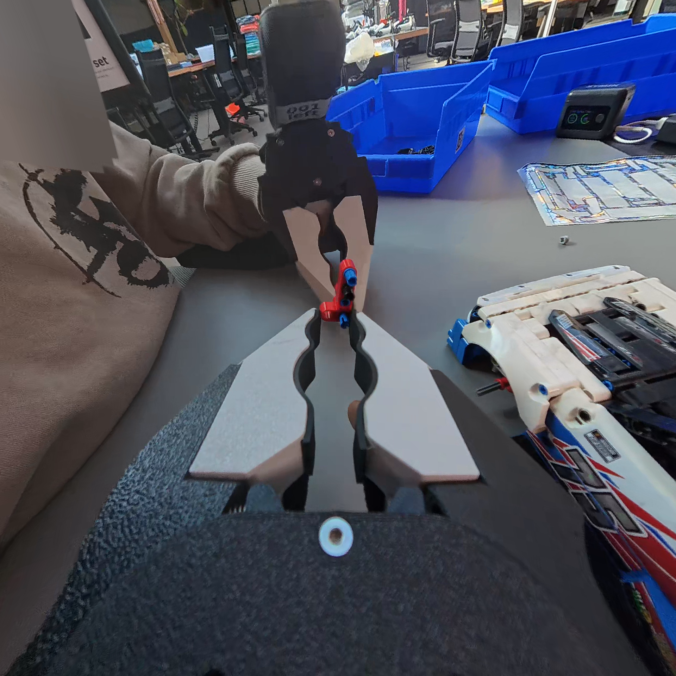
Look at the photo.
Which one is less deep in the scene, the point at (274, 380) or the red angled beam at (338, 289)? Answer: The point at (274, 380)
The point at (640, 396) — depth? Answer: Approx. 12.1 cm
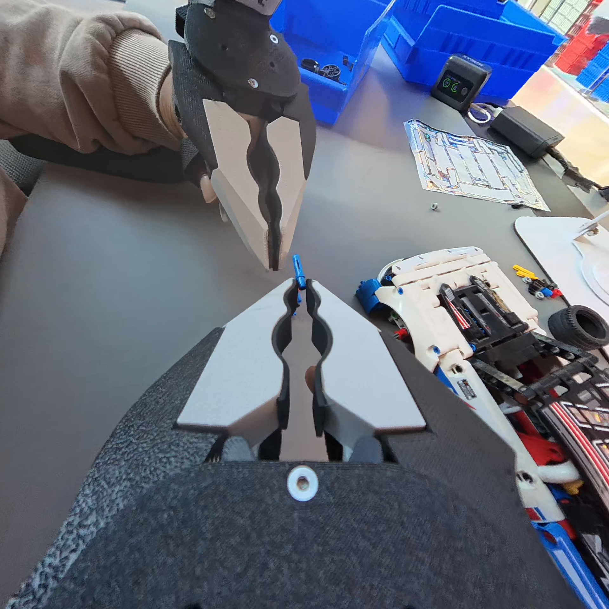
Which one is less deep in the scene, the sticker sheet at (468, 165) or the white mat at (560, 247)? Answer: The white mat
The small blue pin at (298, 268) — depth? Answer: Approx. 15.3 cm
